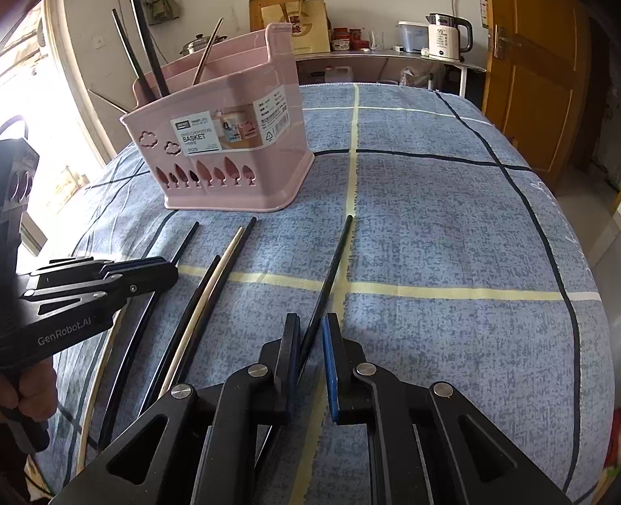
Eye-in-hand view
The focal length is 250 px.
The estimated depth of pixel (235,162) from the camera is 168 mm.
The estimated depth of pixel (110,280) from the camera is 110 mm.
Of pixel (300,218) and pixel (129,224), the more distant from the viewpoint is pixel (129,224).
